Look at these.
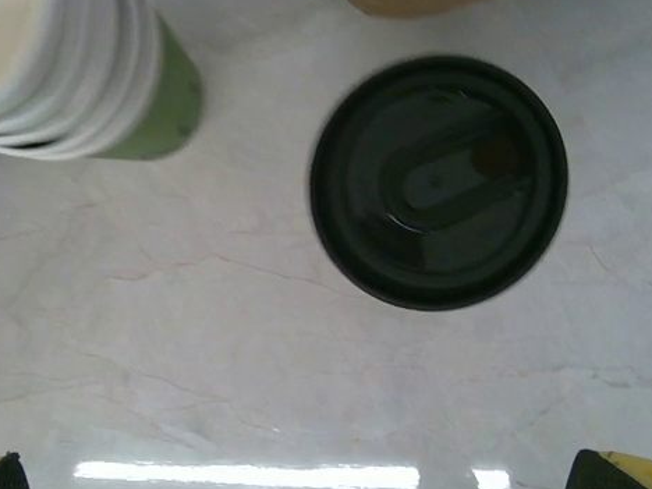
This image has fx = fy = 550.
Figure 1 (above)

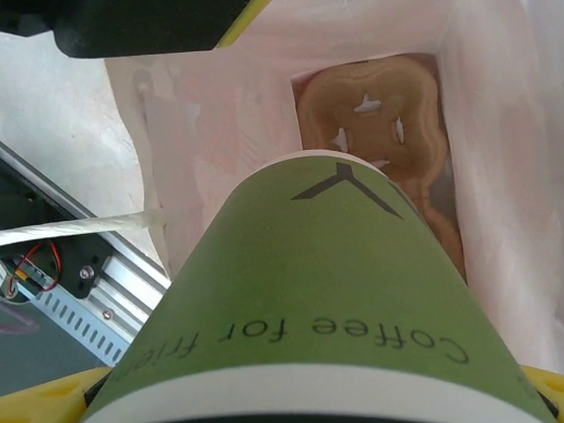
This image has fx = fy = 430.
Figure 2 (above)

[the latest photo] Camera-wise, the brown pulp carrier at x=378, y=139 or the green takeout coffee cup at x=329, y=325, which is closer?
The green takeout coffee cup
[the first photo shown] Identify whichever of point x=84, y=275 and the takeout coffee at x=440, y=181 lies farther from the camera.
Point x=84, y=275
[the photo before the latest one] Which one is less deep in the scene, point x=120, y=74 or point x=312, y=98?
Point x=120, y=74
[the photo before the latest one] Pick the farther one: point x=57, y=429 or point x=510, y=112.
Point x=57, y=429
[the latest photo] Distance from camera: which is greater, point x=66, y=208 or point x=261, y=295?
Point x=66, y=208
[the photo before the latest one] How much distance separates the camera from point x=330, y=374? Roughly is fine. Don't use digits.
Three hundred ten millimetres
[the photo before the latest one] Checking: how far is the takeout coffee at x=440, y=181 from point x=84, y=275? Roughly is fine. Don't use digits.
Two hundred thirty-three millimetres
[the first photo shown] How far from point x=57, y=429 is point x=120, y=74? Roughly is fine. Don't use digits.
Two hundred forty-two millimetres
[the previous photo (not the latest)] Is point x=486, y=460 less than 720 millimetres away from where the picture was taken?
Yes
